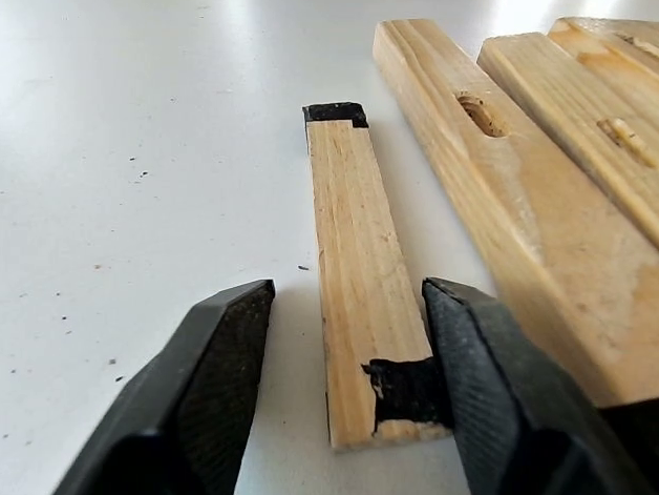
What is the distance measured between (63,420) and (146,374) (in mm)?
47

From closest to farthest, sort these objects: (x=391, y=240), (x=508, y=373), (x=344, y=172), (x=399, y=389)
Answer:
(x=508, y=373), (x=399, y=389), (x=391, y=240), (x=344, y=172)

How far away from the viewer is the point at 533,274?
86 mm

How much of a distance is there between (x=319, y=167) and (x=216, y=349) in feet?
0.277

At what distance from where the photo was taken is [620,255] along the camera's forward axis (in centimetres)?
8.6

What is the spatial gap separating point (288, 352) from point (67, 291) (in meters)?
0.074

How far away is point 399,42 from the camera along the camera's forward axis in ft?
0.564

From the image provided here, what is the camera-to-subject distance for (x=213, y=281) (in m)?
0.107

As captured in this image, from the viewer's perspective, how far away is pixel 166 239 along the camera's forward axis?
0.117 meters

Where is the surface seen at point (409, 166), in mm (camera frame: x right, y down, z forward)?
(37, -37, 149)

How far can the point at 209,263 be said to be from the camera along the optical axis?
0.366 feet

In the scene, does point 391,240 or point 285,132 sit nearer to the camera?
point 391,240

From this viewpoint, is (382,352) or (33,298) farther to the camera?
(33,298)

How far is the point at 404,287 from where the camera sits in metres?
0.090

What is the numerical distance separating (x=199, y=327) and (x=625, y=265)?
110 mm

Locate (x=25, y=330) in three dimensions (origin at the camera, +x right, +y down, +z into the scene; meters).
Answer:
(-0.091, 0.025, 0.097)

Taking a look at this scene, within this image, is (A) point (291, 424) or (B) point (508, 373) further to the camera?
(A) point (291, 424)

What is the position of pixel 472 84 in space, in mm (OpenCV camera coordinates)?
(64, -73, 146)

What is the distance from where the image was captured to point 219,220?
123 millimetres

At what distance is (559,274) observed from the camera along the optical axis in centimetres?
8.2

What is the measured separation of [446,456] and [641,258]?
0.077m

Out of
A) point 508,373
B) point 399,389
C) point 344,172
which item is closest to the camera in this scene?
point 508,373

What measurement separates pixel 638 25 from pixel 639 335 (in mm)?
224
